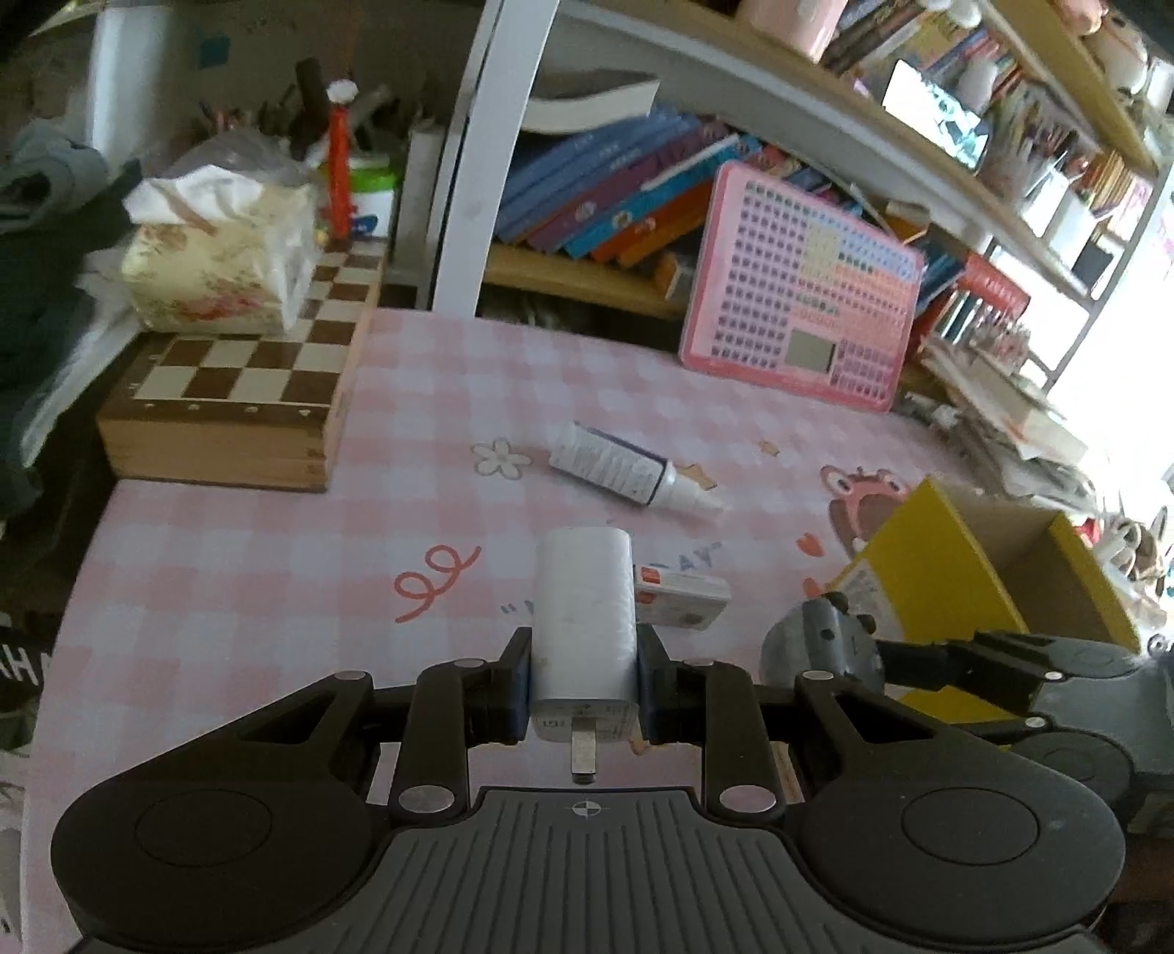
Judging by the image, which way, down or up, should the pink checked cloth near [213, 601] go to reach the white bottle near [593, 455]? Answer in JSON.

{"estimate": "up"}

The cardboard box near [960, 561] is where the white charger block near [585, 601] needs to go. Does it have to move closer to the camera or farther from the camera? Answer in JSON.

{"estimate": "farther"}

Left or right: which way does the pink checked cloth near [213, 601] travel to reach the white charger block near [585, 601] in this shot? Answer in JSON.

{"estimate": "right"}

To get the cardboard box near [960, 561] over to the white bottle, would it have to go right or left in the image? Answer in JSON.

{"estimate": "left"}

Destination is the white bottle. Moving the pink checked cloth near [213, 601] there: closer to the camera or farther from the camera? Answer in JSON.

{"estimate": "farther"}

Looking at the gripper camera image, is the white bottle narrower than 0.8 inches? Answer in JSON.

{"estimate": false}

